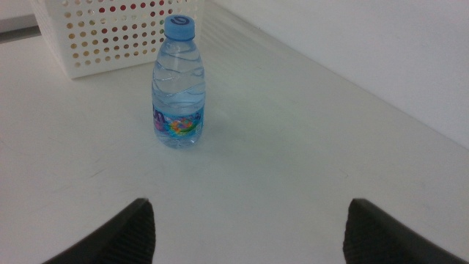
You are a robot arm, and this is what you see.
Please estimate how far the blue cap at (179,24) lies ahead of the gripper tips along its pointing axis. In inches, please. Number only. 10.0
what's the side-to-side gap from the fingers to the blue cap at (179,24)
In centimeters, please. left: 6.3
